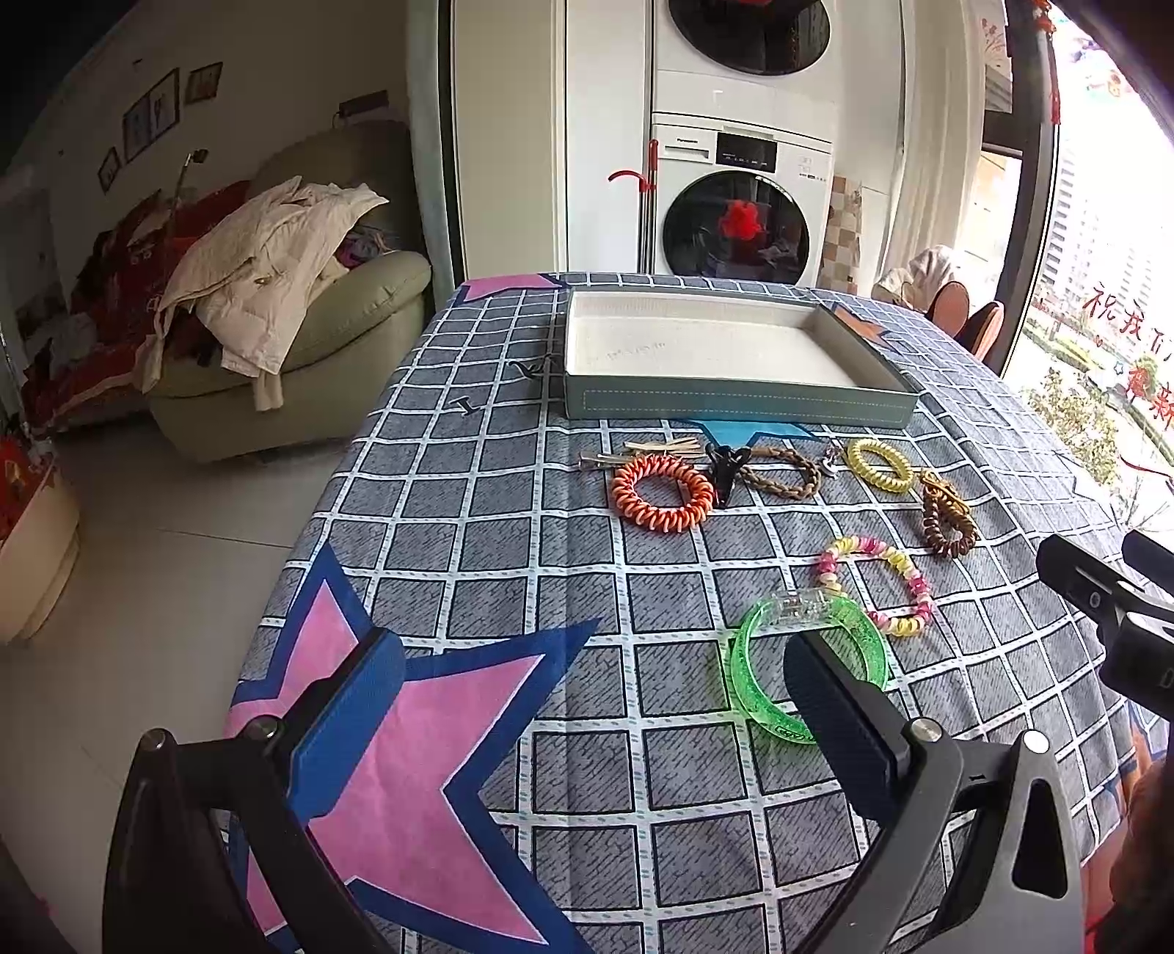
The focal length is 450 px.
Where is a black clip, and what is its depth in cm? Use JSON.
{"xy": [727, 461], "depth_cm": 25.4}
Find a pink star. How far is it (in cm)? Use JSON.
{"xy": [393, 833], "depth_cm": 12.6}
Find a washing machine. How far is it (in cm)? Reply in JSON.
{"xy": [743, 194], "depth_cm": 112.3}
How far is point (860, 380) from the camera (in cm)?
37.4
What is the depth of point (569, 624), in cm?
19.9
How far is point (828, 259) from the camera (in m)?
1.27
